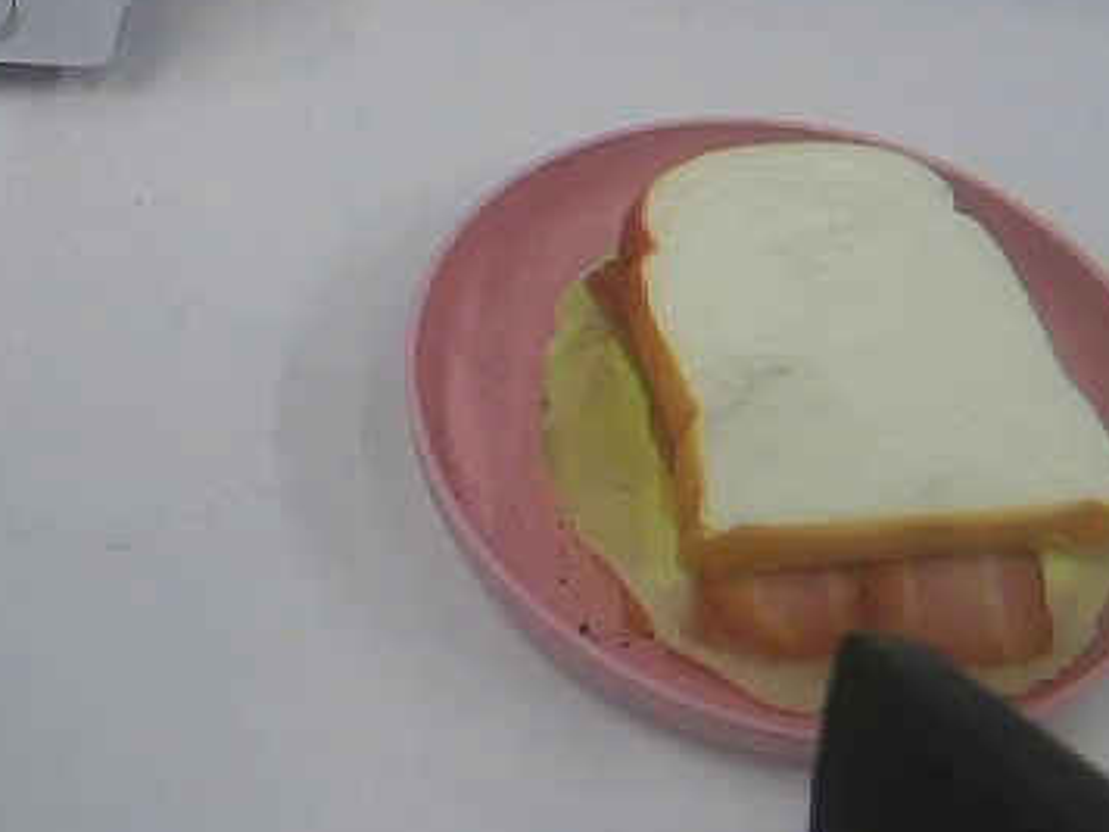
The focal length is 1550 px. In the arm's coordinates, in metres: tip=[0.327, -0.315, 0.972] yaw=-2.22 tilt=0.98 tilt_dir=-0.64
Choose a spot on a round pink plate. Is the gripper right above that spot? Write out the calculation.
Round pink plate: at (459, 375)
Going straight down, the gripper lands: below the picture
Offset right in the picture ≈ 0.028 m
Offset up in the picture ≈ 0.201 m
Picture right, in the arm's axes = (cos(yaw), sin(yaw)) = (cos(-2.22), sin(-2.22)) = (-0.605, -0.797)
Picture up, in the arm's axes = (-sin(yaw), cos(yaw)) = (0.797, -0.605)
Move = offset right * picture right + offset up * picture up = 0.028 * (-0.605, -0.797) + 0.201 * (0.797, -0.605) = (0.143, -0.144) m
Goal = tip + move = (0.327, -0.315) + (0.143, -0.144) = (0.470, -0.459) m
Length of the move = sqrt(0.143^2 + (-0.144)^2) = 0.203 m
Lined up (within 0.02 m)? 0.203 >= 0.02, so no
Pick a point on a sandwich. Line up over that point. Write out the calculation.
Sandwich: at (880, 359)
Going straight down, the gripper lands: below the picture
Offset right in the picture ≈ 0.131 m
Offset up in the picture ≈ 0.178 m
Picture right, in the arm's axes = (cos(yaw), sin(yaw)) = (cos(-2.22), sin(-2.22)) = (-0.605, -0.797)
Picture up, in the arm's axes = (-sin(yaw), cos(yaw)) = (0.797, -0.605)
Move = offset right * picture right + offset up * picture up = 0.131 * (-0.605, -0.797) + 0.178 * (0.797, -0.605) = (0.063, -0.212) m
Goal = tip + move = (0.327, -0.315) + (0.063, -0.212) = (0.390, -0.527) m
Length of the move = sqrt(0.063^2 + (-0.212)^2) = 0.221 m
Lined up already (within 0.02 m)? 0.221 >= 0.02, so no
